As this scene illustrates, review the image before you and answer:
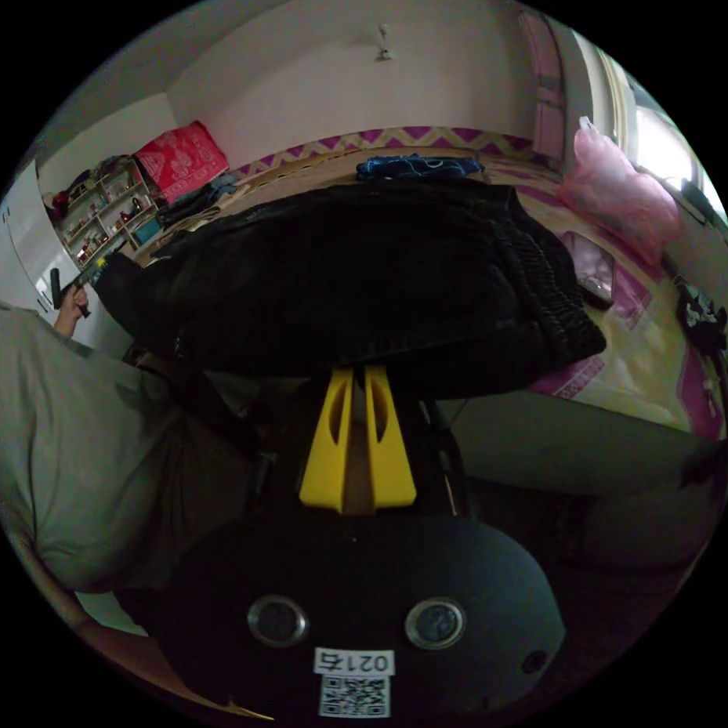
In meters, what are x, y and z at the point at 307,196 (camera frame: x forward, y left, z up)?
(0.483, 0.148, 0.442)

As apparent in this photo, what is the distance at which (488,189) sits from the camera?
32.7cm

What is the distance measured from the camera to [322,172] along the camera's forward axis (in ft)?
2.593

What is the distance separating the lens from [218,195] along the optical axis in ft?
2.340

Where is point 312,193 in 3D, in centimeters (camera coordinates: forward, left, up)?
(49.2, 13.8, 45.7)

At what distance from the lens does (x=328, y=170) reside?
807 mm

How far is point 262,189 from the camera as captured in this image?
2.710ft

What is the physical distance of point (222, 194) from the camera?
0.739 m

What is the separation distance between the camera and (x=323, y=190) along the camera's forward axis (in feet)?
1.594

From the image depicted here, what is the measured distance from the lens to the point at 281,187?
722 mm

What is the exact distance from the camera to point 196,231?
611 millimetres
